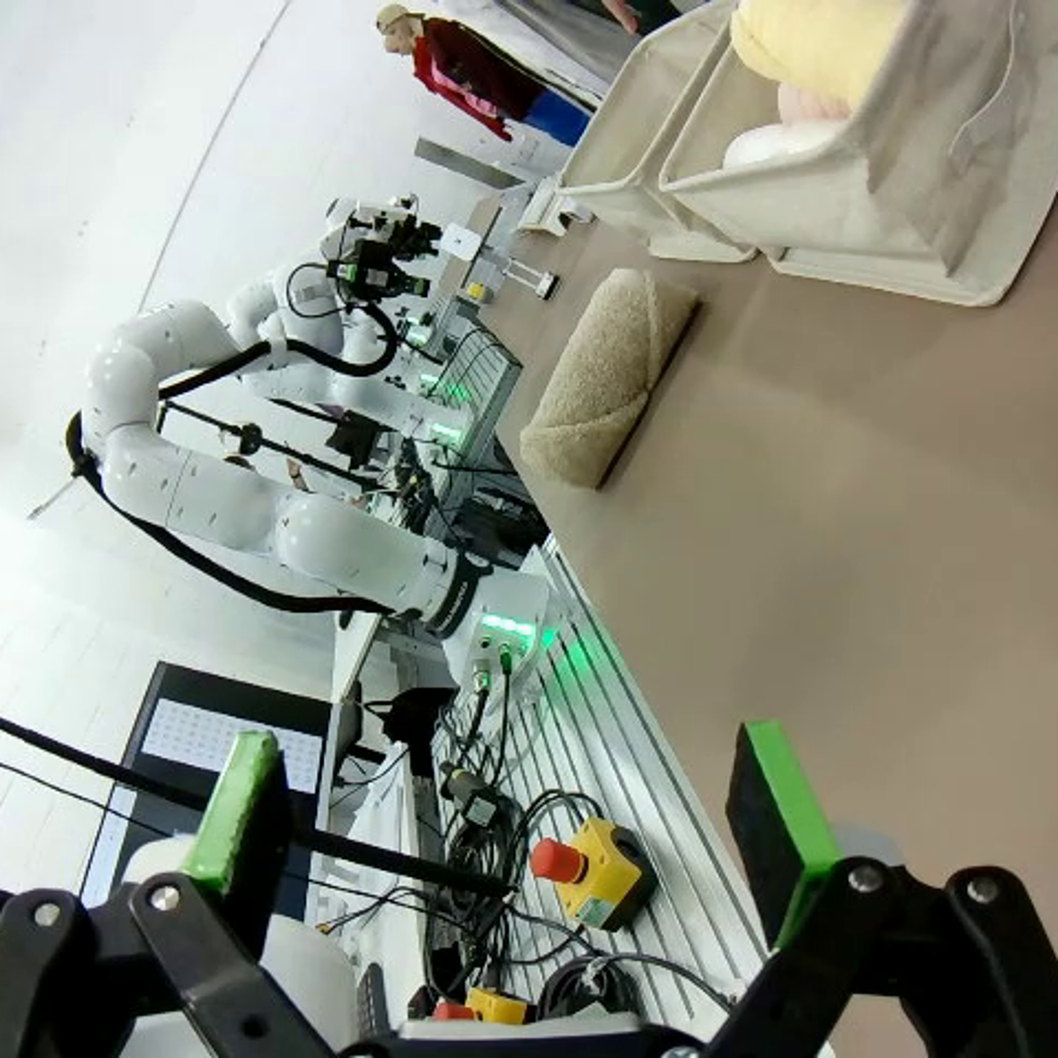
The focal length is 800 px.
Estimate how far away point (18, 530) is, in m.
3.83
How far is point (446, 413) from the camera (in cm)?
233.0
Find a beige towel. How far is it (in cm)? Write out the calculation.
Position in the image: (629, 331)
Edge pixels: (553, 476), (655, 281)
Size in pixels = √((655 − 553)² + (476 − 281)²) = 220 px
Real size ≈ 20.1 cm
Depth = focal length × real size ÷ size in pixels = 800 × 20.1 ÷ 220 = 73.1 cm
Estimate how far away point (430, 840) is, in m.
1.19
